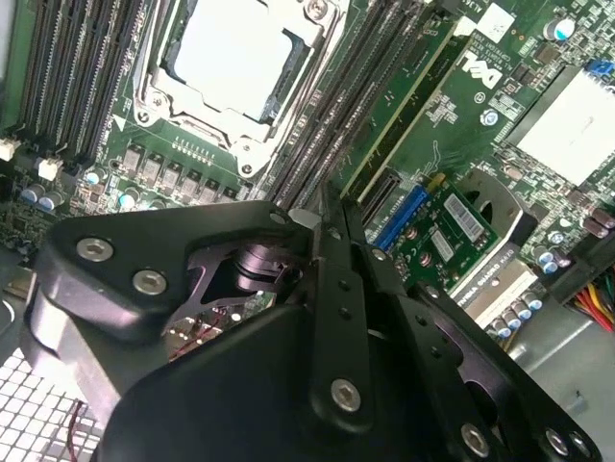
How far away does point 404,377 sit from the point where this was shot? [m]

0.083 m.

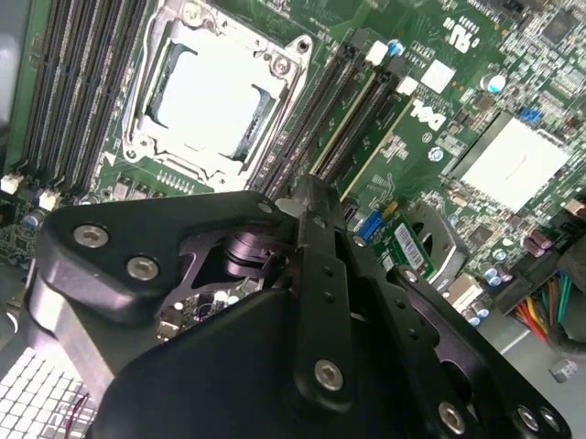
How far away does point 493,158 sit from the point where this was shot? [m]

0.195 m.

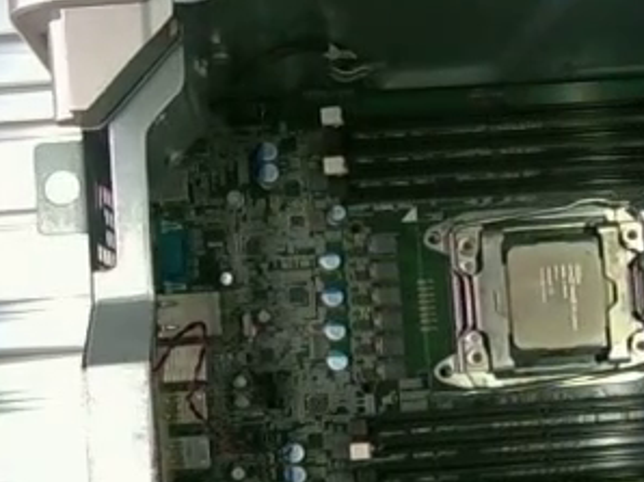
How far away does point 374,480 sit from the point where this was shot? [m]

0.334 m.

